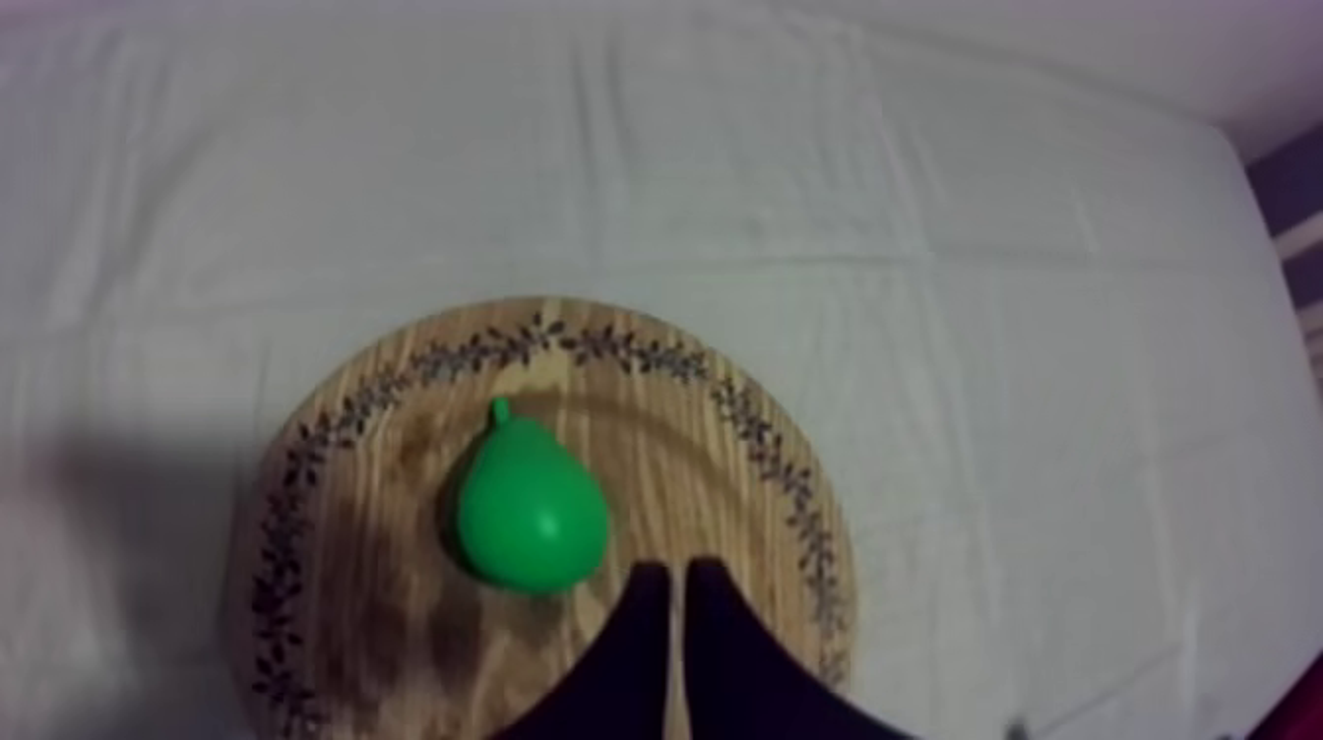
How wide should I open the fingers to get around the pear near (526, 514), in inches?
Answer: 2.9 inches
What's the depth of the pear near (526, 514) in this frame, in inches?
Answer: 12.9 inches
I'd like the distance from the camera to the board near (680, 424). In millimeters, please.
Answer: 404 millimeters
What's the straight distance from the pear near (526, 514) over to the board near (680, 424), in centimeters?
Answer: 10.9 centimeters
